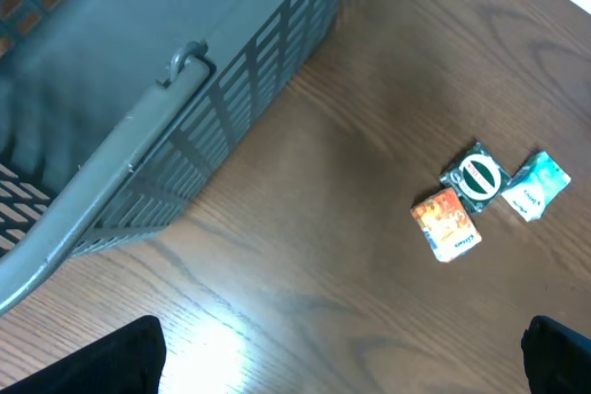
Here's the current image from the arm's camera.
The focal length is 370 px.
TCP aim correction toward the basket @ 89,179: 115 mm left and 9 mm up
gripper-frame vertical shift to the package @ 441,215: 126 mm down
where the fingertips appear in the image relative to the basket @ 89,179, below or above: below
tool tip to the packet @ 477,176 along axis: 349 mm
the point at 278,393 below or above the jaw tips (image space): below
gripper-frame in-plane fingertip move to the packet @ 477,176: 164 mm right and 93 mm down
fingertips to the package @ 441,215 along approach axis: 310 mm
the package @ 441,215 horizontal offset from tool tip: 116 mm right
